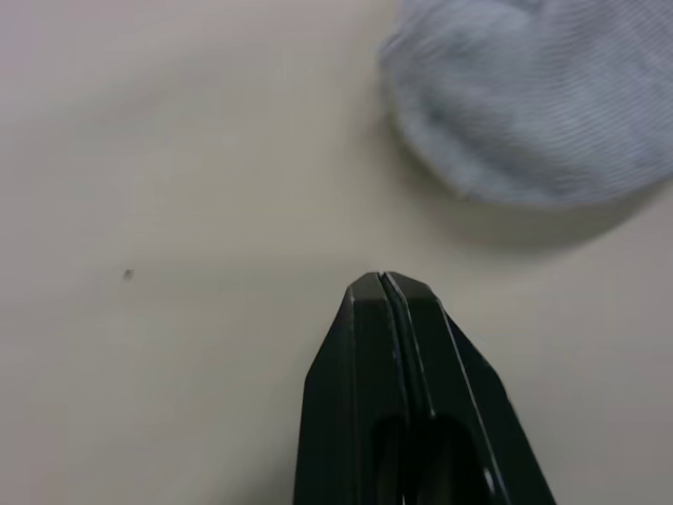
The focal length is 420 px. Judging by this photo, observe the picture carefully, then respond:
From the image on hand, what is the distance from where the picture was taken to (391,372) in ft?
0.201

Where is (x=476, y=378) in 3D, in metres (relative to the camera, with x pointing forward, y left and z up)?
(0.062, -0.021, -0.019)

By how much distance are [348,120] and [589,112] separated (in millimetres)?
54

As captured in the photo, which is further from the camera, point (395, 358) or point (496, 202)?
point (496, 202)

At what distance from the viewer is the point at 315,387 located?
0.062 meters

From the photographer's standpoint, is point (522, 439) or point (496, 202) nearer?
point (522, 439)

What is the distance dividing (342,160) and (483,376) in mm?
64

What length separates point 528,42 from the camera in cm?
8.5

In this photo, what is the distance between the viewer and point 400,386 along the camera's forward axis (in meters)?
0.060

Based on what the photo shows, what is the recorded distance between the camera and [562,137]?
8.5 centimetres

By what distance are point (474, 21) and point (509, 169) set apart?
0.032m

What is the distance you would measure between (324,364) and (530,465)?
3.1 centimetres

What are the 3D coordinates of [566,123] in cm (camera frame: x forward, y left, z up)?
(8.5, -4.7, 2.6)

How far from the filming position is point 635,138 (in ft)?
0.282

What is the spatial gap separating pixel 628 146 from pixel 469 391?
6.5 centimetres

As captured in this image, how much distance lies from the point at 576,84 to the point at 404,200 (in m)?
0.043

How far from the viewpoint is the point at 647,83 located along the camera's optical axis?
8.7cm

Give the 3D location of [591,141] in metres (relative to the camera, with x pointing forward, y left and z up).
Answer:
(0.085, -0.053, 0.023)

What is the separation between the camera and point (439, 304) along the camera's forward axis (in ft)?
0.236

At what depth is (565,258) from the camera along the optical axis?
9.6 cm
